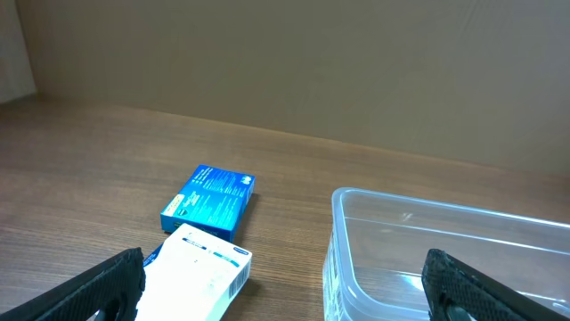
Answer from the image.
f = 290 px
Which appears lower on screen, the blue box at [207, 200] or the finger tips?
The finger tips are lower in the photo.
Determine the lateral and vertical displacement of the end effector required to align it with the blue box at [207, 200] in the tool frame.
The alignment correction needed for the blue box at [207, 200] in the gripper's frame is 95 mm to the left and 125 mm down.
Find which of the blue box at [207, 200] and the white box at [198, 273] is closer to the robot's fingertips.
The white box is the closer one.
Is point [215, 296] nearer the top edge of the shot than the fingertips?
No.
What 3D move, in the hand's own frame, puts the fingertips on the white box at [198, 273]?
The gripper should go 73 mm to the left, 118 mm down and 104 mm forward.
